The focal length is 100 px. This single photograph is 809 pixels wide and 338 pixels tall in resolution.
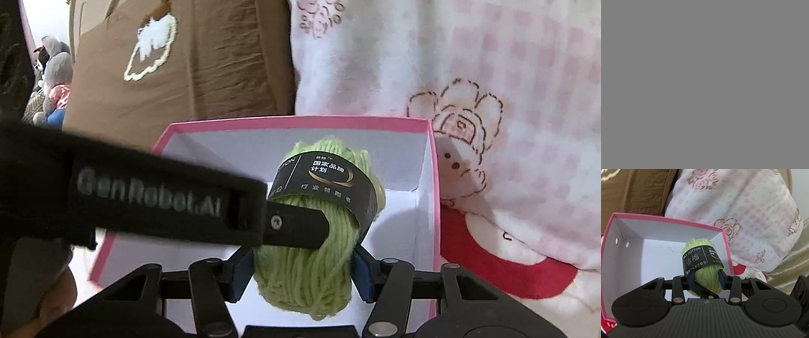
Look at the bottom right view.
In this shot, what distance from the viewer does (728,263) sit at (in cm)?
23.7

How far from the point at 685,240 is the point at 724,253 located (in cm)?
12.2

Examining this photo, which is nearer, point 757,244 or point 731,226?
point 731,226

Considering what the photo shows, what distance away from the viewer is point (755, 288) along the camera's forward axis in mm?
70

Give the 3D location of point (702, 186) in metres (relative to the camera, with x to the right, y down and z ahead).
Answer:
(-0.008, -0.141, 0.185)

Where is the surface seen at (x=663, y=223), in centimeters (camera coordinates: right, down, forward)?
(-9.4, -5.7, 19.3)

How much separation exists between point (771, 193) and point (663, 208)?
0.316m

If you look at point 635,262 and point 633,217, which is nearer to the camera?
point 633,217

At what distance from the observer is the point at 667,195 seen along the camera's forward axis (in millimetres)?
215

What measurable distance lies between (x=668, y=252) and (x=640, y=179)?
0.212 meters

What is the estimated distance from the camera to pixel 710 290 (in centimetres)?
14.6

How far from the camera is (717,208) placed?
0.768 ft

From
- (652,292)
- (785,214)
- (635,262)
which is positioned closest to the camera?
(652,292)

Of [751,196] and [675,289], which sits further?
[751,196]

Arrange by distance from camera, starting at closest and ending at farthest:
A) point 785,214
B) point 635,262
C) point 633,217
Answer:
point 633,217 → point 635,262 → point 785,214

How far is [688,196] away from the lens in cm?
20.6

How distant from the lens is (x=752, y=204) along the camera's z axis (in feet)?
0.756

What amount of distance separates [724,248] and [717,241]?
1.43 inches

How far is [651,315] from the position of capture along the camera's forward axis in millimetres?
41

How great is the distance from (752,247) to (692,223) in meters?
0.247

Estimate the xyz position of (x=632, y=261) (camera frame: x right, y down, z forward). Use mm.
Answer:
(-196, 32, 202)

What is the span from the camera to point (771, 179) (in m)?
0.167

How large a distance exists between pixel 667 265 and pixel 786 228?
0.458 m
